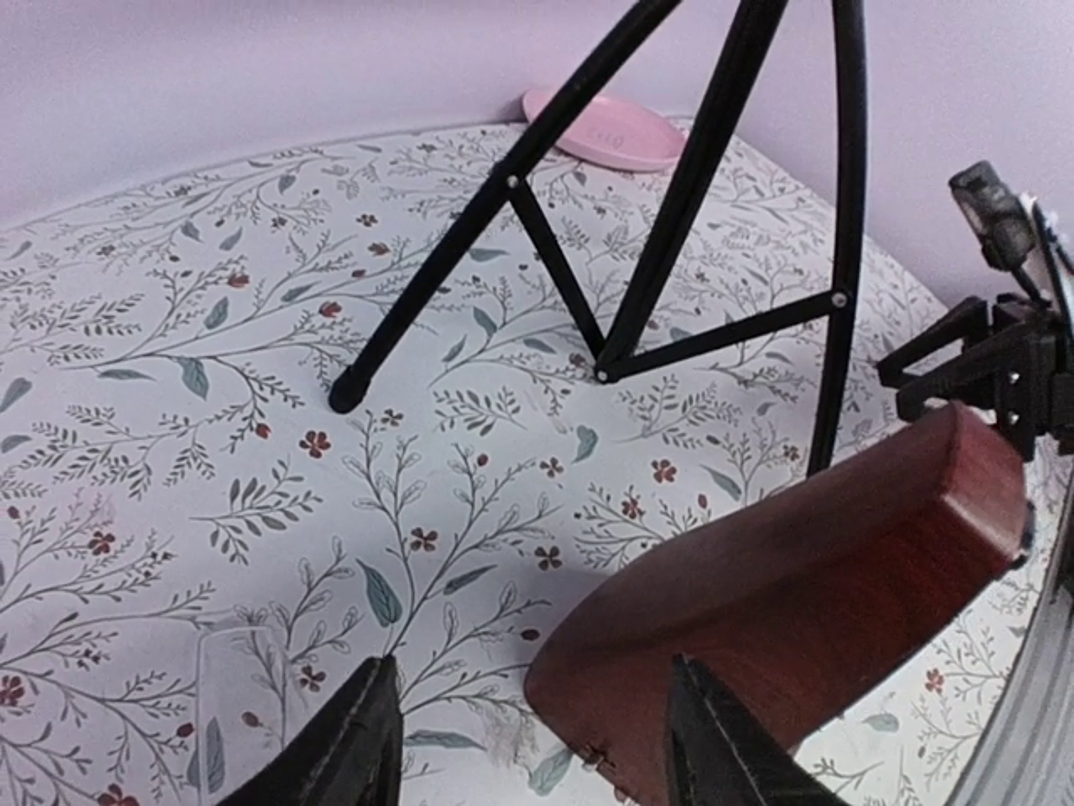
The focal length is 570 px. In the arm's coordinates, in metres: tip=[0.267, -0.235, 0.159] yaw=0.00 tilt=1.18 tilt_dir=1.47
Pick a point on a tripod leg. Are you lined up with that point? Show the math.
Tripod leg: pixel (359, 382)
Spot straight below the gripper: (448, 756)
Error right in the picture ≈ -0.064 m
Error up in the picture ≈ 0.174 m
Picture right, in the arm's axes = (cos(yaw), sin(yaw)) = (cos(0.00), sin(0.00)) = (1.000, 0.000)
Picture up, in the arm's axes = (-sin(yaw), cos(yaw)) = (0.000, 1.000)
Move = error right · picture right + error up · picture up = -0.064 · (1.000, 0.000) + 0.174 · (0.000, 1.000) = (-0.064, 0.174) m
Goal = tip + move = (0.267, -0.235) + (-0.064, 0.174) = (0.203, -0.061) m
Length of the move = √((-0.064)² + 0.174²) = 0.185 m
Lined up (within 0.02 m)? 0.185 ≥ 0.02, so no
